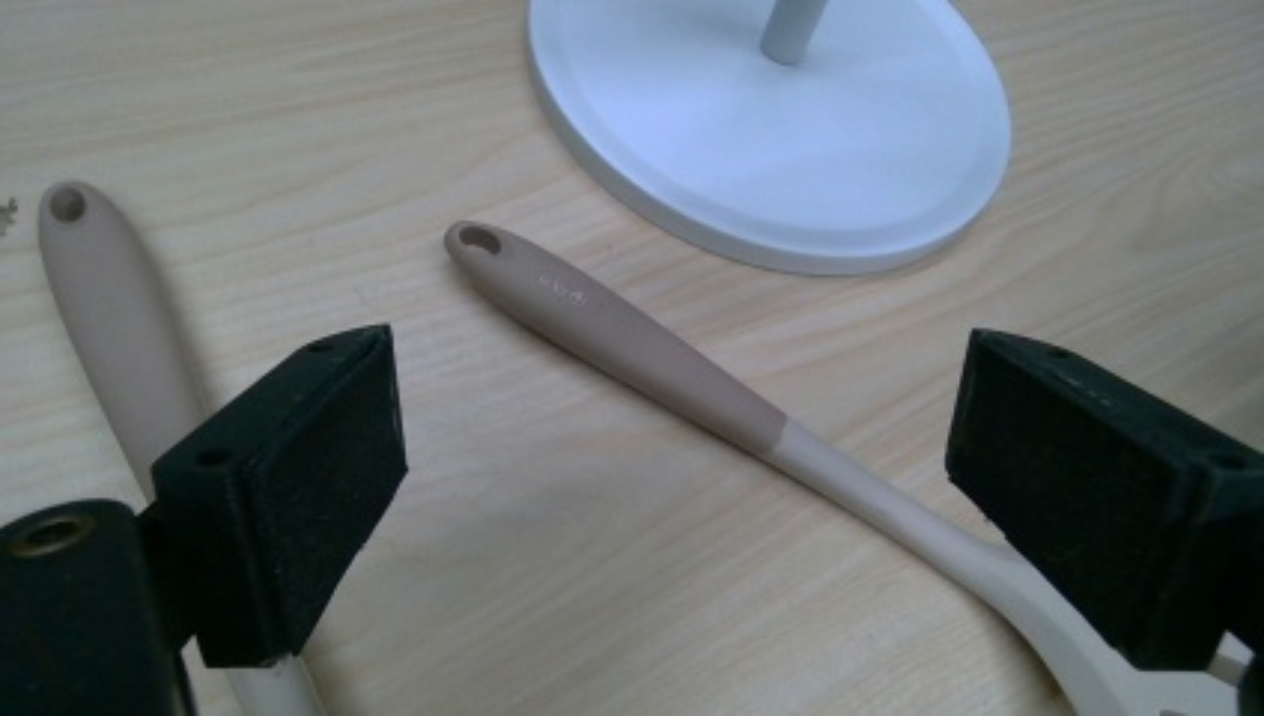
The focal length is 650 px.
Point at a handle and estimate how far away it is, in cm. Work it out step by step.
Pixel: (529, 281)
Edge pixels: (448, 231), (778, 441)
Apparent size = sqrt((778 - 448)^2 + (441 - 231)^2) = 391 px
Physical size ≈ 11.7 cm
Distance from the camera = focal length * physical size / apparent size = 650 * 11.7 / 391 = 19.5 cm
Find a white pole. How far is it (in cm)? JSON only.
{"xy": [782, 40], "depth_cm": 25.7}
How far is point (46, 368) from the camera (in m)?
0.172
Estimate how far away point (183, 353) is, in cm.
16.9
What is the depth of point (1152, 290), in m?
0.267
